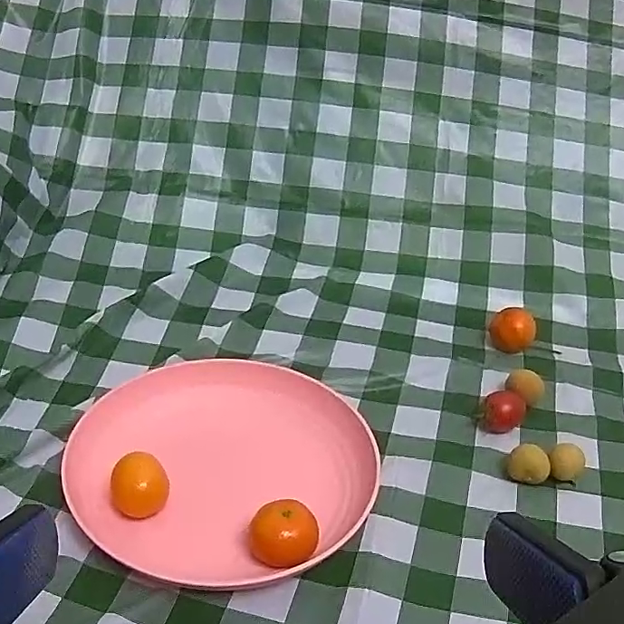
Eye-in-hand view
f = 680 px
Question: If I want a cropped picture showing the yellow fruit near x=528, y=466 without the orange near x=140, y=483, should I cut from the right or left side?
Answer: left

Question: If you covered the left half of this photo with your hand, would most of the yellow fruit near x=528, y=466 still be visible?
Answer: yes

